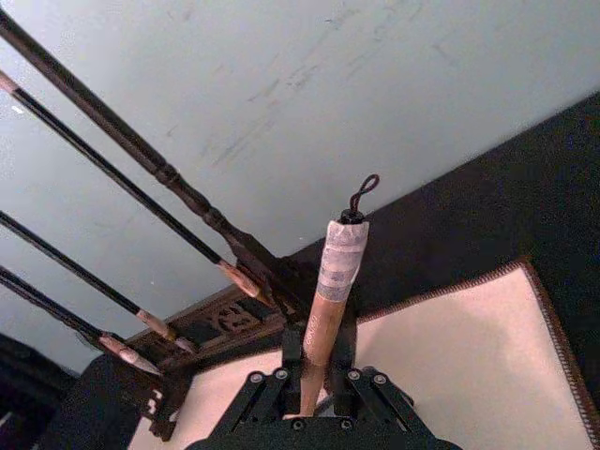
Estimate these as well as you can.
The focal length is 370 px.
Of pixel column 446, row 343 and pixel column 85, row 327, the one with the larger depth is pixel column 85, row 327.
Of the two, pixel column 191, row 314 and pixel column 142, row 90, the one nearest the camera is pixel column 191, row 314.
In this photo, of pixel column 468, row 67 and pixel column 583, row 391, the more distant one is pixel column 468, row 67.
